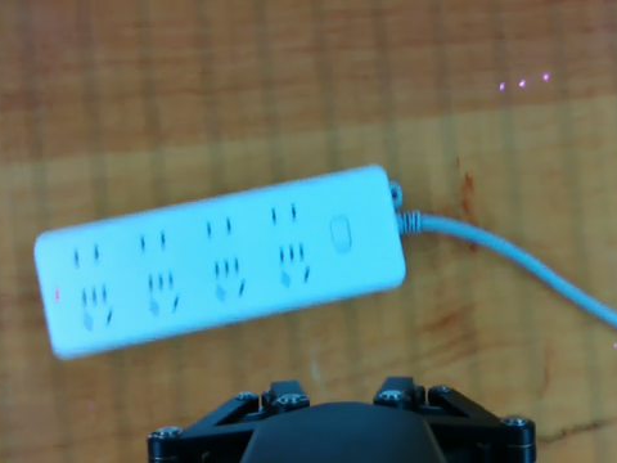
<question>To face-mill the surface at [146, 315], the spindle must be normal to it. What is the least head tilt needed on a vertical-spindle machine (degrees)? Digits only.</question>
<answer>1</answer>
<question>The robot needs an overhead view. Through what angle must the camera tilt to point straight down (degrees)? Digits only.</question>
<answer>4</answer>
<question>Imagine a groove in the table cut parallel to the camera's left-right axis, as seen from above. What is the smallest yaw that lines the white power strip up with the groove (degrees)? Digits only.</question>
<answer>12</answer>
